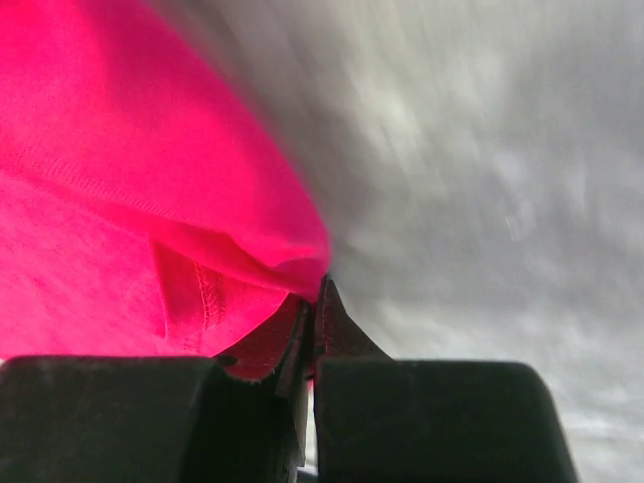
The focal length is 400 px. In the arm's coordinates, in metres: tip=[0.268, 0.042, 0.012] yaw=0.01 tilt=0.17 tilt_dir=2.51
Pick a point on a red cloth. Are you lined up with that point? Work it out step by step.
Red cloth: at (159, 226)
Spot straight below the gripper: (315, 288)
Error right in the image ≈ -0.049 m
Error up in the image ≈ 0.031 m
Image right, in the arm's axes = (cos(yaw), sin(yaw)) = (cos(0.01), sin(0.01)) = (1.000, 0.010)
Image up, in the arm's axes = (-sin(yaw), cos(yaw)) = (-0.010, 1.000)
Move = error right × image right + error up × image up = -0.049 × (1.000, 0.010) + 0.031 × (-0.010, 1.000) = (-0.049, 0.031) m
New position = tip + move = (0.268, 0.042) + (-0.049, 0.031) = (0.219, 0.073) m
Distance to move = √((-0.049)² + 0.031²) = 0.058 m
Lined up (within 0.02 m)? 0.058 ≥ 0.02, so no
